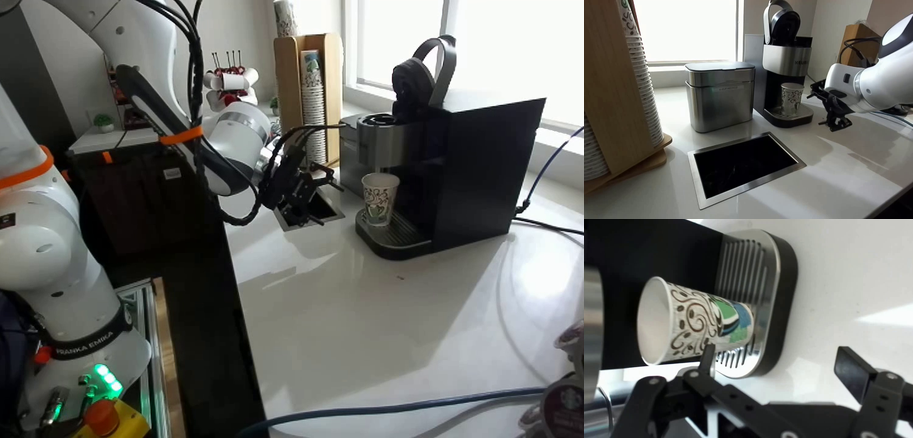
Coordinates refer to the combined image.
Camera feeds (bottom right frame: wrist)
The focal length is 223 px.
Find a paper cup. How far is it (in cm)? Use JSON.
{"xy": [701, 320], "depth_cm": 21.2}
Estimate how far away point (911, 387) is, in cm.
11.4
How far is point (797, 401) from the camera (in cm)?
26.6
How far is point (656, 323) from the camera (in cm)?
24.3
